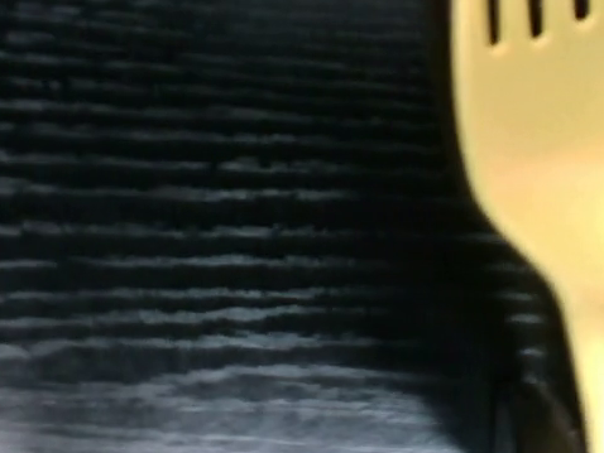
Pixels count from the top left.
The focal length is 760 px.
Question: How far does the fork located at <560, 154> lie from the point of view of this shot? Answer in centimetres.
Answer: It's about 10.3 centimetres away.

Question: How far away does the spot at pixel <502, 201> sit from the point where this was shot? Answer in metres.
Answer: Estimated at 0.103 metres.

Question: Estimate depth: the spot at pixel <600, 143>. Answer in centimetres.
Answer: Roughly 10.3 centimetres from the viewpoint.

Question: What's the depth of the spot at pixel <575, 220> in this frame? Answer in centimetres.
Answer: Roughly 10.4 centimetres.

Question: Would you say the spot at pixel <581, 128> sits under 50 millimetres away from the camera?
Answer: no

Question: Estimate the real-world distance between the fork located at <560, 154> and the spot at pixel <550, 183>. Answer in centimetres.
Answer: Somewhere around 0.4 centimetres.

